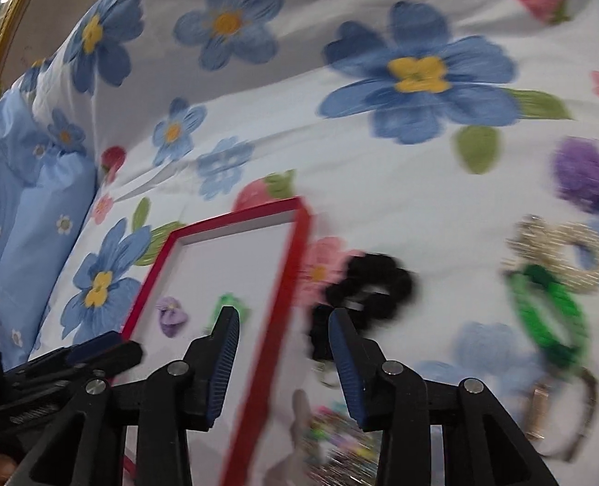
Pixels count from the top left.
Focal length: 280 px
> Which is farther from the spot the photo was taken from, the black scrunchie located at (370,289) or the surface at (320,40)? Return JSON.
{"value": "surface at (320,40)"}
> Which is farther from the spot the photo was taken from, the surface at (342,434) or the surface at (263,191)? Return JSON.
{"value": "surface at (263,191)"}
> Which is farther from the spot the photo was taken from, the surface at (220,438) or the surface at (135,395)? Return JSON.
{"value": "surface at (220,438)"}
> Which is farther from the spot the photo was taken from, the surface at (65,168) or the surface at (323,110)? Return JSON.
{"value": "surface at (65,168)"}
